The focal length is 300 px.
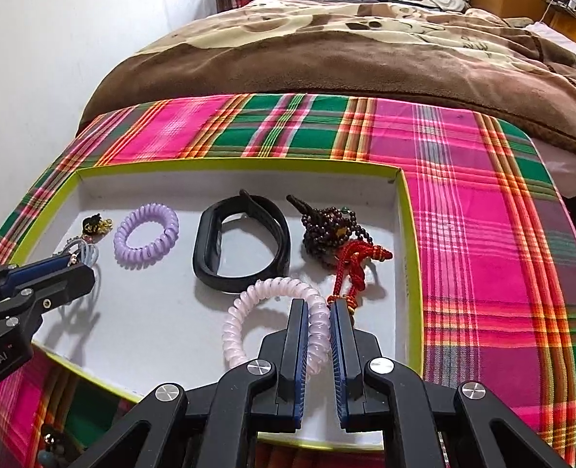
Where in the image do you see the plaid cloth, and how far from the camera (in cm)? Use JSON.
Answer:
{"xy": [488, 224], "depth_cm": 16.9}

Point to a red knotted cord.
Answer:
[357,265]

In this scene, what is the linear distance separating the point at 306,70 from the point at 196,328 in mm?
585

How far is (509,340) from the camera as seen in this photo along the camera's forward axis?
0.12m

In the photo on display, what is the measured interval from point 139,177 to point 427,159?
233 millimetres

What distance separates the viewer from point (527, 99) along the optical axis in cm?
45.9

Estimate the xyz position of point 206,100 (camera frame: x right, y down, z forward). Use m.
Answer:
(-0.105, -0.167, 0.340)

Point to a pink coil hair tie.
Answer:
(241, 321)

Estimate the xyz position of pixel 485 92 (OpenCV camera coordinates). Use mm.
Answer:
(417, -310, 484)

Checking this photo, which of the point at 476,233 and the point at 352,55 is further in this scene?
the point at 352,55

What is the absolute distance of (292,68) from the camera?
0.58 metres

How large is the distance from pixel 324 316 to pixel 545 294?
0.465ft

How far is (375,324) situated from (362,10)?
1.33 metres

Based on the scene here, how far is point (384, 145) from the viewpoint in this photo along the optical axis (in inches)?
9.27

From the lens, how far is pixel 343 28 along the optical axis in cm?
73.4

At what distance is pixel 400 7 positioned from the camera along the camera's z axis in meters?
0.95

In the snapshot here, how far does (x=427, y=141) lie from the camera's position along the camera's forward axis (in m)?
0.23

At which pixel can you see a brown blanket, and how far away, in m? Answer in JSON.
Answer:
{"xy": [367, 55], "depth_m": 0.578}

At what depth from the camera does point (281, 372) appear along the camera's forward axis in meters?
0.08

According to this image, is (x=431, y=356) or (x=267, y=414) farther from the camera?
(x=431, y=356)

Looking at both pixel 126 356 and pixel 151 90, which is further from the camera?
pixel 151 90
